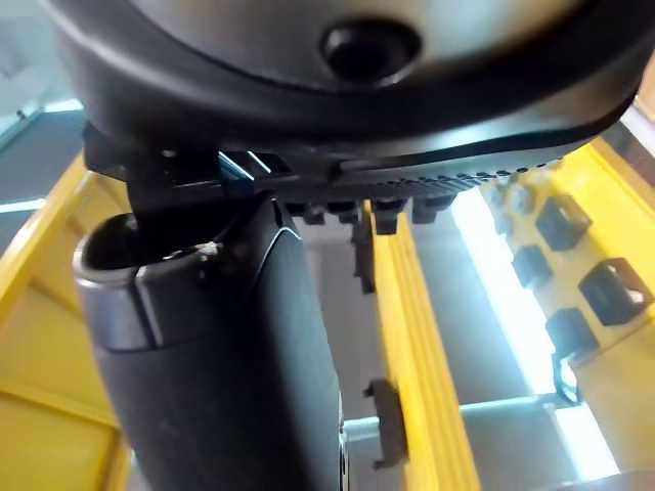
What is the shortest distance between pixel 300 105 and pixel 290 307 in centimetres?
4.3

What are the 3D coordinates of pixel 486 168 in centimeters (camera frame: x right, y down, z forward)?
(3.2, -1.7, 6.5)

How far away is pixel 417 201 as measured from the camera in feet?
0.310

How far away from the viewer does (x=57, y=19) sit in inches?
1.80

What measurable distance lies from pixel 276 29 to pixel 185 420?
6.7 centimetres

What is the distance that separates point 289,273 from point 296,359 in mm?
20

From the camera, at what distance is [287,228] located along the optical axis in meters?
0.083

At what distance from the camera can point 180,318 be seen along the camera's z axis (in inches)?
2.05

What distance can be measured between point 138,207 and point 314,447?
66 millimetres

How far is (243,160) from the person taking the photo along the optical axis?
6.9 centimetres

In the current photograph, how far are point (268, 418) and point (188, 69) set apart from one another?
64 millimetres

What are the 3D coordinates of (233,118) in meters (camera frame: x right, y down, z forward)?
(-0.017, -0.023, 0.053)

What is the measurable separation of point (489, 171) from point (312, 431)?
71mm

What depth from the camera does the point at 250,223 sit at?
0.062 m

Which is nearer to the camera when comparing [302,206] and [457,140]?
[457,140]

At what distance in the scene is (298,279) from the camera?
0.081 m

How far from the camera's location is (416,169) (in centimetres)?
6.7

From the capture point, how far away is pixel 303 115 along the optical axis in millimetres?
54

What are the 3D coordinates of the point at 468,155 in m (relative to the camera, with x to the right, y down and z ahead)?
(0.026, -0.018, 0.061)

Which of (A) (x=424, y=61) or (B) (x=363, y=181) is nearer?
(A) (x=424, y=61)

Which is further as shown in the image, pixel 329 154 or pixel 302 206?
pixel 302 206
